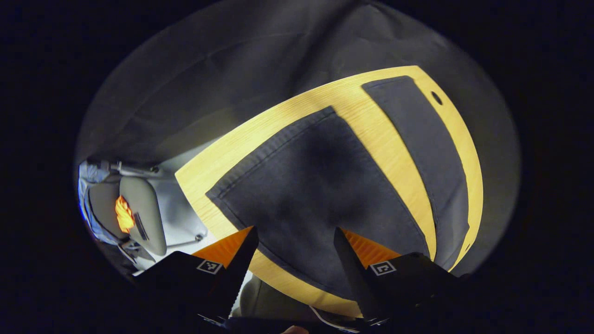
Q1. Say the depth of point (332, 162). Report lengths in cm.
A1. 19.2 centimetres

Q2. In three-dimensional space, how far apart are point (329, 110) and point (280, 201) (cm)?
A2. 15.9 centimetres

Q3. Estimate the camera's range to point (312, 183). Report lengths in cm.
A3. 18.7 centimetres

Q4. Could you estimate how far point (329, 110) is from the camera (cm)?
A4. 19.8 centimetres

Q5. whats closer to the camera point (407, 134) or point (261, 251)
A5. point (261, 251)

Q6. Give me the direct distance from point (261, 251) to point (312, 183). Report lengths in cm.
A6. 12.8 centimetres

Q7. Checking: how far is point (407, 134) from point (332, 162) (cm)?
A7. 16.6 centimetres

